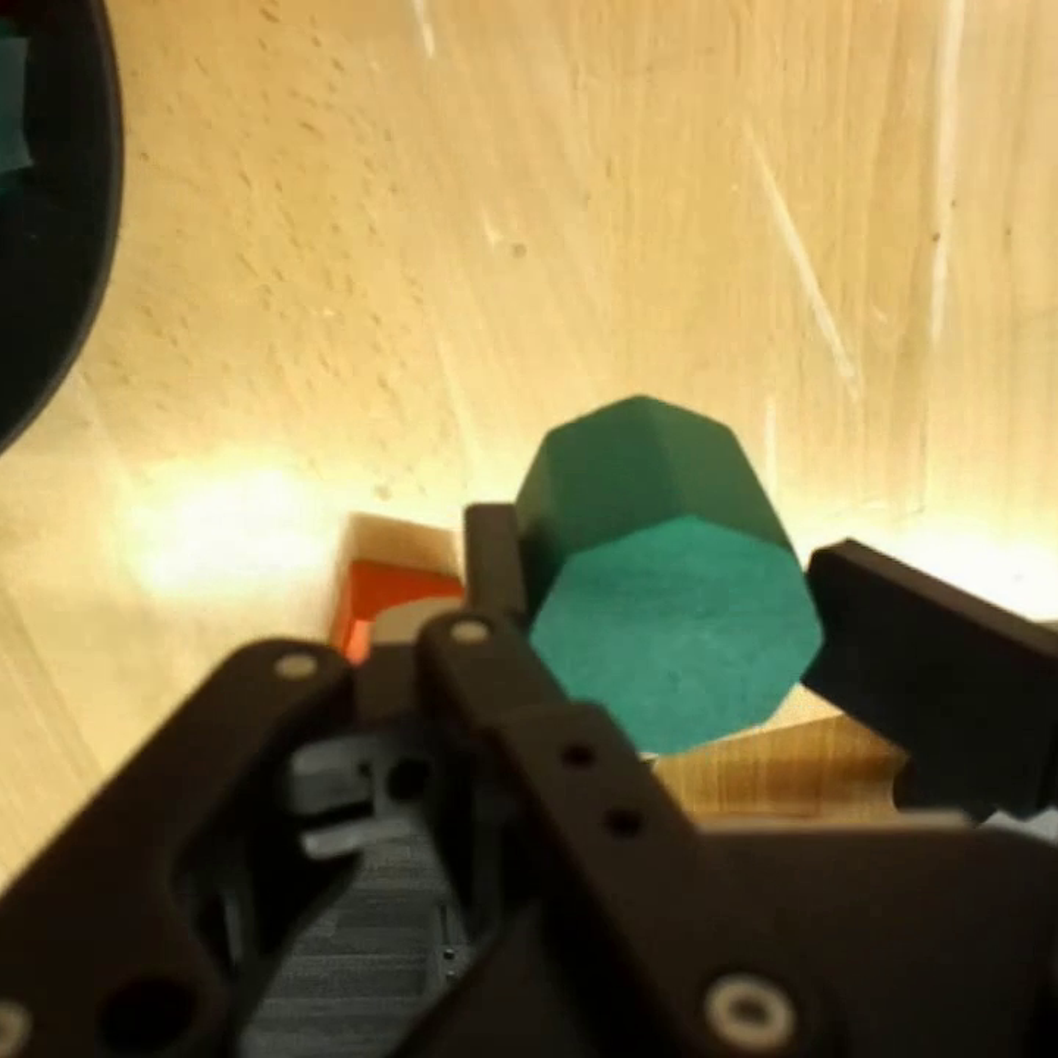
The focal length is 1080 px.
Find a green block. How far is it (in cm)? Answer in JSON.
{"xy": [673, 614], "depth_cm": 14.5}
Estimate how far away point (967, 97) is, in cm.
26.9
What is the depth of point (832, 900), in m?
0.086
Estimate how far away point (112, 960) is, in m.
0.079
